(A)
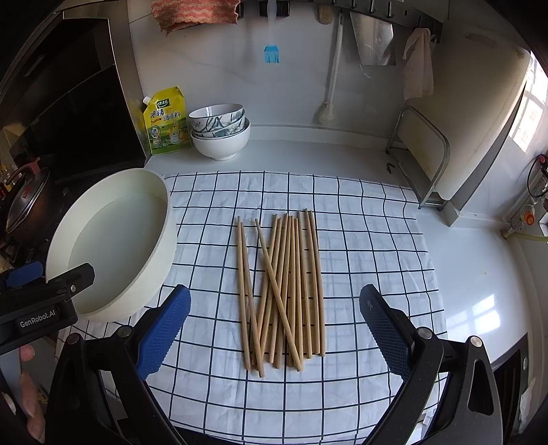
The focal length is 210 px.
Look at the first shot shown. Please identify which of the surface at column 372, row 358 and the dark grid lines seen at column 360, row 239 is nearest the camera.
the surface at column 372, row 358

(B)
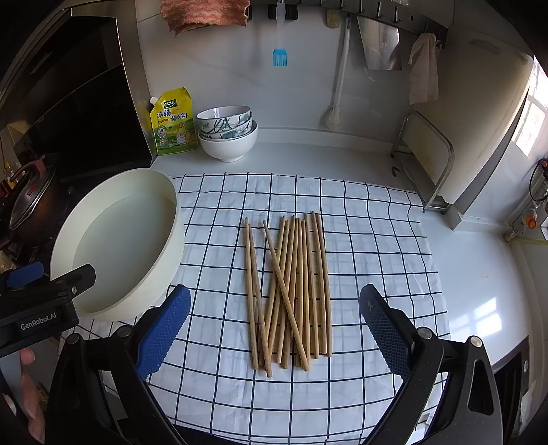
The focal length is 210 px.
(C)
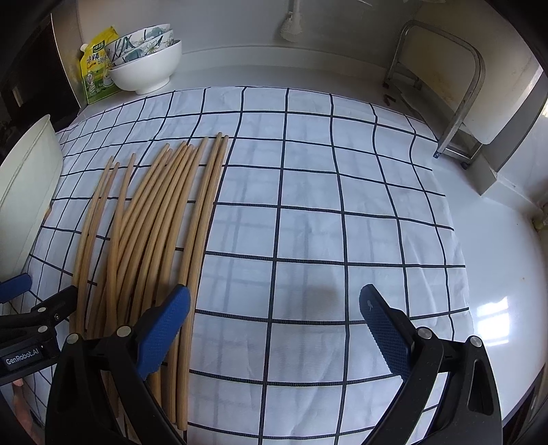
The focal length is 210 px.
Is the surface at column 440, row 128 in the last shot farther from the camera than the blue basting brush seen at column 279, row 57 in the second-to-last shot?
no

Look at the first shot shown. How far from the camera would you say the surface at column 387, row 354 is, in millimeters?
70 millimeters

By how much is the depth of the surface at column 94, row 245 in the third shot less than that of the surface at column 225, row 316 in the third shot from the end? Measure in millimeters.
133 millimeters

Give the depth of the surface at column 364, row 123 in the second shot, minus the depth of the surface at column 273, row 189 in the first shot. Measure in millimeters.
67 millimeters

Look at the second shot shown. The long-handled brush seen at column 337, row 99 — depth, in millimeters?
407 millimeters

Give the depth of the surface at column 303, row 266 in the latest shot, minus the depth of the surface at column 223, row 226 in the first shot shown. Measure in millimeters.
-214 millimeters

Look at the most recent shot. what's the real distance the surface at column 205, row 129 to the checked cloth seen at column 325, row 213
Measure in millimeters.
148 millimeters

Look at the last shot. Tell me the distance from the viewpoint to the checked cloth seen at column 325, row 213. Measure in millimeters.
150 millimeters

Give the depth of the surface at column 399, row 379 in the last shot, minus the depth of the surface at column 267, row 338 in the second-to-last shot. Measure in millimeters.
-149 millimeters

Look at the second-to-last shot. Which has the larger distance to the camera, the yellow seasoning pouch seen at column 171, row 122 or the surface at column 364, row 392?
the yellow seasoning pouch seen at column 171, row 122

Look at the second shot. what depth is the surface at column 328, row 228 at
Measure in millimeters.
353 millimeters

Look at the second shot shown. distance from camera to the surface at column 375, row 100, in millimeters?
398 millimeters

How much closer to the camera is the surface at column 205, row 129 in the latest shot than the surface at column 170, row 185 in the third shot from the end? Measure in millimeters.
206 millimeters

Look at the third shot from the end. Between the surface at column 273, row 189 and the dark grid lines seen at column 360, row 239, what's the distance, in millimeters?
182 millimeters

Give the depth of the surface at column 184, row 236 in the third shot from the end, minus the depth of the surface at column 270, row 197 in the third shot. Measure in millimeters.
180 millimeters

